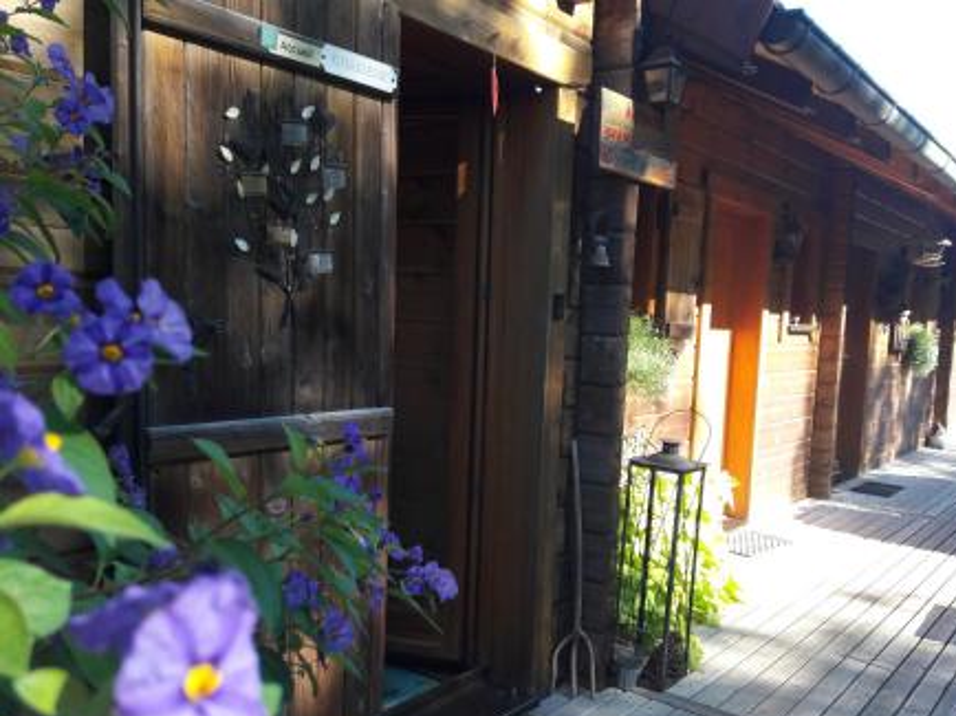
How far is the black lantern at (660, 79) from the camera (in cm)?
330.5
